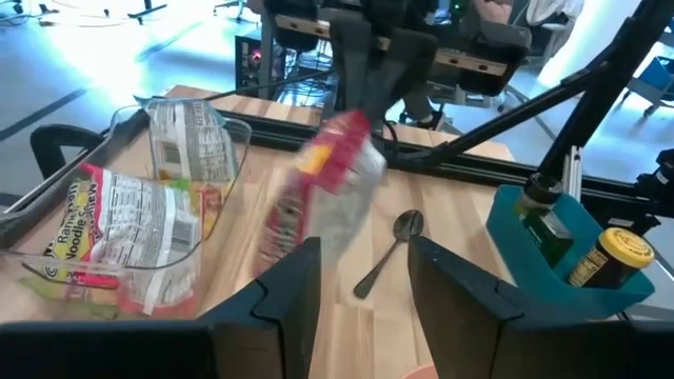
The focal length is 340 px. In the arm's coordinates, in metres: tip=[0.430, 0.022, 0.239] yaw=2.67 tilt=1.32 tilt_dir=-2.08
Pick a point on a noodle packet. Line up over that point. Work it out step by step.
Noodle packet: pixel (105, 227)
Going straight down, the gripper lands: below the picture
Error right in the picture ≈ -0.188 m
Error up in the picture ≈ 0.133 m
Picture right, in the arm's axes = (cos(yaw), sin(yaw)) = (cos(2.67), sin(2.67)) = (-0.891, 0.454)
Picture up, in the arm's axes = (-sin(yaw), cos(yaw)) = (-0.454, -0.891)
Move = error right · picture right + error up · picture up = -0.188 · (-0.891, 0.454) + 0.133 · (-0.454, -0.891) = (0.107, -0.204) m
New position = tip + move = (0.430, 0.022) + (0.107, -0.204) = (0.537, -0.182) m
Length of the move = √(0.107² + (-0.204)²) = 0.230 m
Lined up before moving (within 0.02 m)? 0.230 ≥ 0.02, so no
